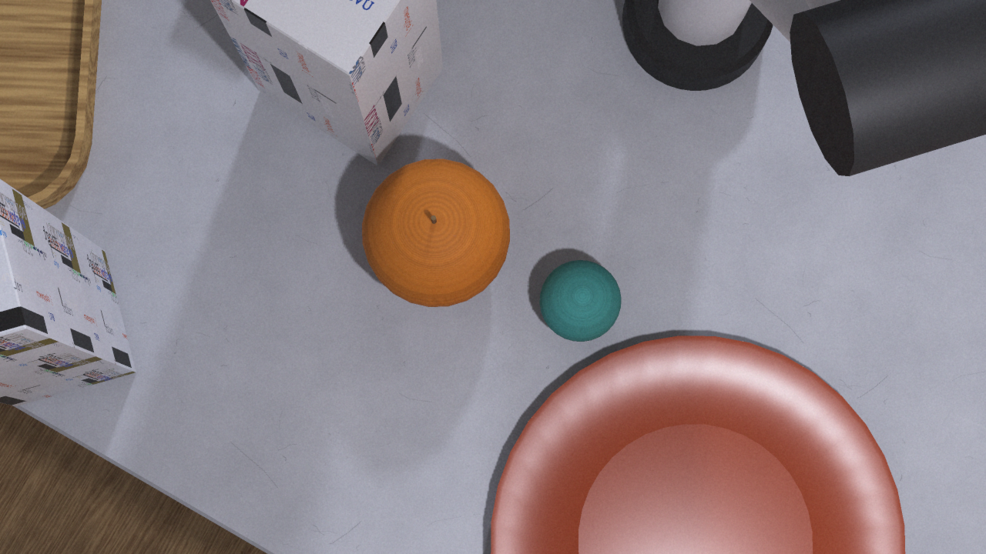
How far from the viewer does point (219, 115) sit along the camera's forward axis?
0.928 m

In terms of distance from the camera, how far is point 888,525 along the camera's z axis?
0.885 metres

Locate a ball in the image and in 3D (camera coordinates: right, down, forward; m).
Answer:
(580,301), at (0.045, 0.012, 0.871)

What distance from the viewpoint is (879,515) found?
886 millimetres

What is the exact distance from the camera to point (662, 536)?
893 millimetres

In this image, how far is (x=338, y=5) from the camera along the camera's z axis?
73.6 cm

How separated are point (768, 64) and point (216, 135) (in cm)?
30.4

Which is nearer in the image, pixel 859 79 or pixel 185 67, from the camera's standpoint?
pixel 859 79

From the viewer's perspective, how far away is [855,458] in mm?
890

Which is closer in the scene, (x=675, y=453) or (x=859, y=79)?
(x=859, y=79)

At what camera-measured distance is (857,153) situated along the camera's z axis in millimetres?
578

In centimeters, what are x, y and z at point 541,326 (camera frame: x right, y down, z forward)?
(2.6, 2.7, 91.3)

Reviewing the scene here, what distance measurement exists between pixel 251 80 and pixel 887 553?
42.3 cm

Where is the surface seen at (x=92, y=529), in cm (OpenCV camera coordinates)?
(-35.6, 22.5, 151.2)

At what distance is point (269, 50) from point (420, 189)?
11.1 cm

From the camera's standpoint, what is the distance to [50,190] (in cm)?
90.3

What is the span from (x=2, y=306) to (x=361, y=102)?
192mm

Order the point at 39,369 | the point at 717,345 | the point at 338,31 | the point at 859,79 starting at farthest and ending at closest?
the point at 717,345 > the point at 39,369 > the point at 338,31 > the point at 859,79
